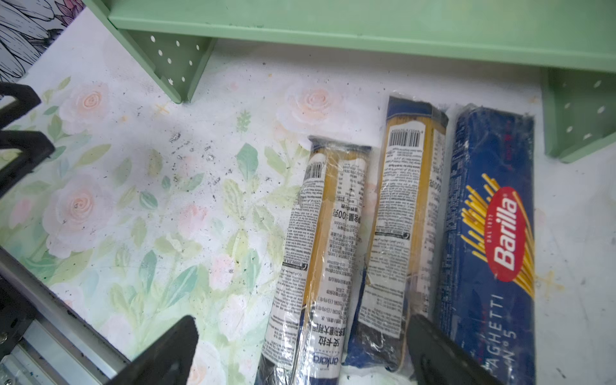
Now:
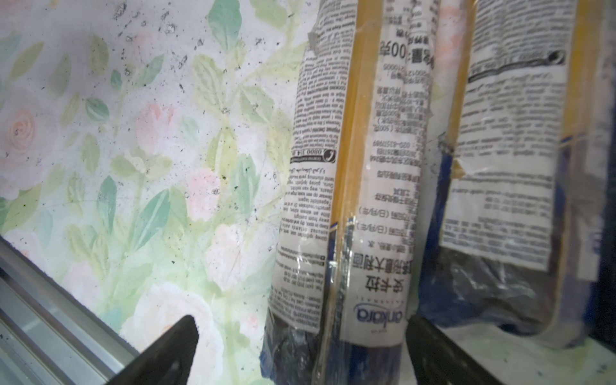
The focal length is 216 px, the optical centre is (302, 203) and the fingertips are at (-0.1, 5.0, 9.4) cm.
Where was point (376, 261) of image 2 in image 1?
[325, 328]
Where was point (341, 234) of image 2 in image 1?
[307, 311]
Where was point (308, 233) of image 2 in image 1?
[290, 309]
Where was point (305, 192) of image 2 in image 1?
[290, 285]
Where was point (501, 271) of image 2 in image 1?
[381, 337]
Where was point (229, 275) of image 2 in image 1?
[234, 330]
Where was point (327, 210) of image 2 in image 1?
[301, 297]
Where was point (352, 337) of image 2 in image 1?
[309, 372]
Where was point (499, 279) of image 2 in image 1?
[380, 341]
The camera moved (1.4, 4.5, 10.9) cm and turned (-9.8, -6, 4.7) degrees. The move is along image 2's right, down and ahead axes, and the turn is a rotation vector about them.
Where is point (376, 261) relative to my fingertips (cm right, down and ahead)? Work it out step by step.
Match in image 1: (325, 328)
Lens distortion: small, but non-square pixels can throw off triangulation
Depth ≈ 11.0 cm
Right of the camera ≈ 3.8 cm
Down from the camera ≈ 2.8 cm
Offset = (right, down, depth) - fingertips = (3.8, 2.8, 11.0) - (-0.1, 5.0, 9.4) = (3.9, -2.2, 1.6) cm
Is that point where the fingertips would close? no
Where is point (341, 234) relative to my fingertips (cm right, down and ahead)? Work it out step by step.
Match in image 1: (307, 311)
Lens distortion: small, but non-square pixels can throw off triangulation
Depth ≈ 11.4 cm
Right of the camera = (x - centre x) * depth / focal length = (341 - 302) * 11.4 / 216 = 2.1 cm
Down from the camera = (y - centre y) * depth / focal length = (234 - 203) * 11.4 / 216 = 1.6 cm
Offset = (right, down, depth) - fingertips = (2.1, 1.6, 11.4) - (-0.1, 5.0, 9.4) = (2.2, -3.4, 2.0) cm
Is that point where the fingertips would close? no
